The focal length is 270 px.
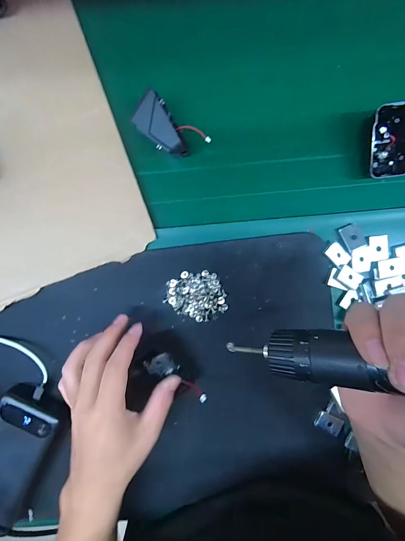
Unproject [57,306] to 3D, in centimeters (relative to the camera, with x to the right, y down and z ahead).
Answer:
(-16.6, 4.1, 31.4)

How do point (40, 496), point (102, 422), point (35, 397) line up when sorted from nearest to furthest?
point (102, 422) → point (35, 397) → point (40, 496)

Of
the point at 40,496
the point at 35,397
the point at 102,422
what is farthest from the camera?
the point at 40,496

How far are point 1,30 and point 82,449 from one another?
1.415 ft

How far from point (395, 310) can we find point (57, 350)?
329mm

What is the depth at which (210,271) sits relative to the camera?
0.307 metres

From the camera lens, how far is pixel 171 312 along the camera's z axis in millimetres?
313

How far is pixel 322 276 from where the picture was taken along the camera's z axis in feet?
1.003

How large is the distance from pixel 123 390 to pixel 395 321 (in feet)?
0.710

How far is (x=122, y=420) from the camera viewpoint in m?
0.240

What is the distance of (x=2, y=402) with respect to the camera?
298mm

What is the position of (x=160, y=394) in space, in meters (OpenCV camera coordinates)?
(-0.041, 0.119, 0.263)

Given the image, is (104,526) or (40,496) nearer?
(104,526)

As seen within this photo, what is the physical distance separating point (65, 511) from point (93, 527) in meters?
0.033

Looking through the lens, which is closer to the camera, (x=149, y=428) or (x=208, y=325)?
(x=149, y=428)

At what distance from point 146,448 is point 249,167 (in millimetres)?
314

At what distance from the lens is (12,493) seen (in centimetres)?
30.3

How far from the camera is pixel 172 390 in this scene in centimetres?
26.9

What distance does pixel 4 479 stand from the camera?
301mm

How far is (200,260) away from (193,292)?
37 mm

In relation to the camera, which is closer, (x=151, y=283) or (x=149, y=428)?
(x=149, y=428)

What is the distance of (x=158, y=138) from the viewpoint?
0.919 ft

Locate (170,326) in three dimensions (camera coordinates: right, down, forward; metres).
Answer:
(-0.037, 0.064, 0.313)
